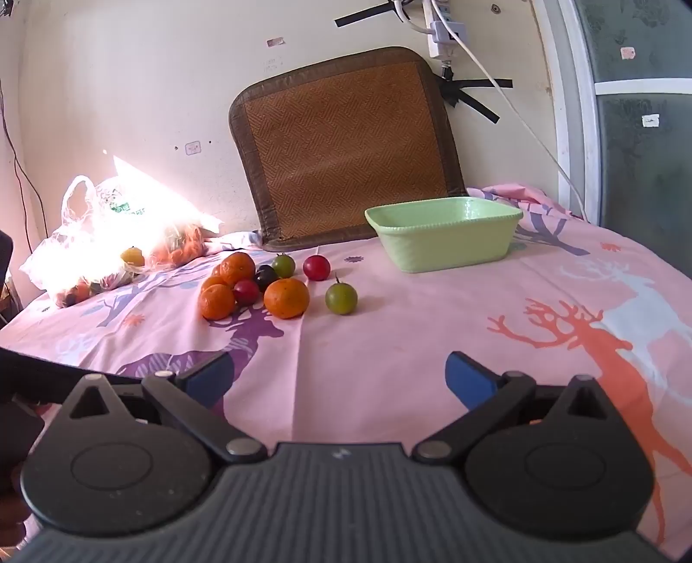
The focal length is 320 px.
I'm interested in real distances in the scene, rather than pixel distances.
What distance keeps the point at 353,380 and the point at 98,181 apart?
74.3cm

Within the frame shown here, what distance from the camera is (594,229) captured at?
14.58 inches

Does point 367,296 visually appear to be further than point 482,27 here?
No

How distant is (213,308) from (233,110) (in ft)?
1.364

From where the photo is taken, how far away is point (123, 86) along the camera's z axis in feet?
1.616

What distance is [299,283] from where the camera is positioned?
0.293 m

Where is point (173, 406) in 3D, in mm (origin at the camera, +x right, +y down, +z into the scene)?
(-41, 31, 68)

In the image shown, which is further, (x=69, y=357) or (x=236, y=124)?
(x=236, y=124)

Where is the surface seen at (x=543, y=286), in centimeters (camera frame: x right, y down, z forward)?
(19.4, 0.7, 26.3)

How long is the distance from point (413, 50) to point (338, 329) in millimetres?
527

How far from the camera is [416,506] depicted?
0.136 feet

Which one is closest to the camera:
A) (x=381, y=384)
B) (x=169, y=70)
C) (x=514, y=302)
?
(x=381, y=384)

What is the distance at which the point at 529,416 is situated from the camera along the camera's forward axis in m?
0.074

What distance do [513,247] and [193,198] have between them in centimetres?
58.3

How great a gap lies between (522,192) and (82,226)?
0.850 meters

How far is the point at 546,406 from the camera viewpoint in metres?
0.073

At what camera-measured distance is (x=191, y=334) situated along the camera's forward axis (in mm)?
279

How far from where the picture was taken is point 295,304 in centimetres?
28.3

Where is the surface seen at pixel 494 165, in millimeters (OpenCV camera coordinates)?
(311, -226, 565)

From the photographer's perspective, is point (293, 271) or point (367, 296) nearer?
point (367, 296)

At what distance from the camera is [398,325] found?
0.253 meters

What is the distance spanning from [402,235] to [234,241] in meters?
0.390

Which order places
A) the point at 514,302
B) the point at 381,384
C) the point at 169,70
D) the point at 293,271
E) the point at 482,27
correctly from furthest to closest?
the point at 169,70
the point at 482,27
the point at 293,271
the point at 514,302
the point at 381,384
